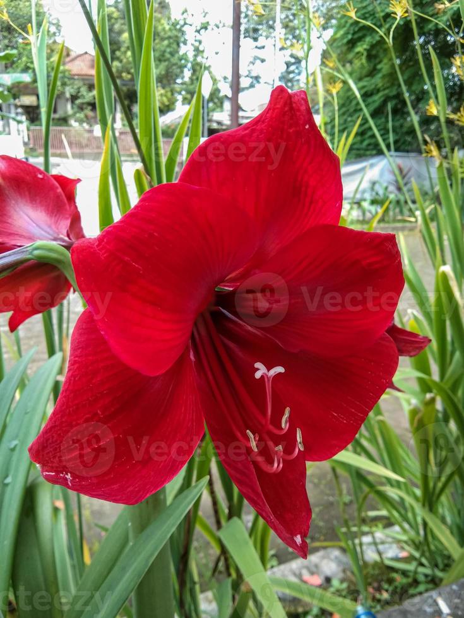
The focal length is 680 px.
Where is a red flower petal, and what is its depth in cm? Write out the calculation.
Location: (233, 443)
Opposite edges: (199, 324), (303, 557)
Apparent size = sqrt((303 - 199)^2 + (557 - 324)^2) = 255 px
Real size: about 10.2 cm
Depth = focal length * real size / apparent size = 680 * 10.2 / 255 = 27.2 cm
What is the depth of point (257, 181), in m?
0.252
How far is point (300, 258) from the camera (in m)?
0.263
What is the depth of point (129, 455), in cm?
24.1
